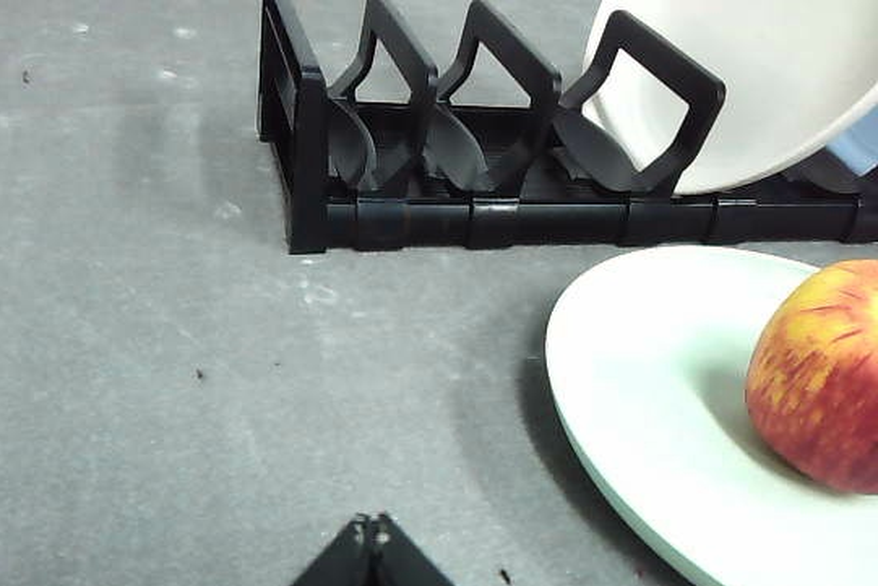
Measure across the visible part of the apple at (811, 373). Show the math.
Real size ≈ 6.6 cm
Edges: (811, 276), (811, 476)
Size in pixels = 476 - 276 = 200 px
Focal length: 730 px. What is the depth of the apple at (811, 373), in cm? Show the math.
Depth = focal length * real size / size in pixels = 730 * 6.6 / 200 = 24.1 cm
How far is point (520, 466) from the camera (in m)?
0.252
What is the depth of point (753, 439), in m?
0.273
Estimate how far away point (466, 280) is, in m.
0.330
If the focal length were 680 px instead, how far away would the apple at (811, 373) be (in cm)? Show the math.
Depth = focal length * real size / size in pixels = 680 * 6.6 / 200 = 22.4 cm
